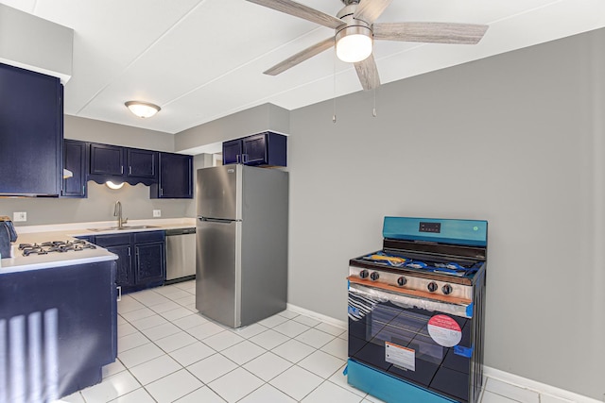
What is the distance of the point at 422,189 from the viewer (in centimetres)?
251

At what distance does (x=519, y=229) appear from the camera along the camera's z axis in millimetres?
2080

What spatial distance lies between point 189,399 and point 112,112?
3441 millimetres

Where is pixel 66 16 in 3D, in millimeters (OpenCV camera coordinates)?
(-1419, -1114, 1770)

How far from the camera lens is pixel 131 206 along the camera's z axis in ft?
15.0

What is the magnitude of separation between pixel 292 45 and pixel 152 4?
0.88 meters

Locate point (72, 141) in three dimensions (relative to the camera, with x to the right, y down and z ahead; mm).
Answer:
(-2985, -784, 3814)

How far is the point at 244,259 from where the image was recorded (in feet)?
9.97

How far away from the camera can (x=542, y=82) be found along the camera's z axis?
2006 mm

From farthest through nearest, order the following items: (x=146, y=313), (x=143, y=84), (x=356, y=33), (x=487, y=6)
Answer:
1. (x=146, y=313)
2. (x=143, y=84)
3. (x=487, y=6)
4. (x=356, y=33)

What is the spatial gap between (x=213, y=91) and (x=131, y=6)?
1.28 m

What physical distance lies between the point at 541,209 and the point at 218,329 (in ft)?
9.65

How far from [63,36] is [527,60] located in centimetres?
310

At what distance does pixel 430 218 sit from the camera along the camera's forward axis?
237 centimetres

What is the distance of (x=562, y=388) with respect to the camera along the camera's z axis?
193cm

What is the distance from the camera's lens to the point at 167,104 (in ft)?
11.0

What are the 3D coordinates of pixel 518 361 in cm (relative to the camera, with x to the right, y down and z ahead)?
(153, 114, 208)

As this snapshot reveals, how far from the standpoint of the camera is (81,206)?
4090 millimetres

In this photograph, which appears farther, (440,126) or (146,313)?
(146,313)

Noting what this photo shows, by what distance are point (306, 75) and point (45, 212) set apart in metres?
3.77

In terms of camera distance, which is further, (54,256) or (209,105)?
(209,105)

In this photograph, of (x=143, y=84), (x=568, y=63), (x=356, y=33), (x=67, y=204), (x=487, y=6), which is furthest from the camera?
(x=67, y=204)

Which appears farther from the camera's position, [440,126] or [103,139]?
[103,139]
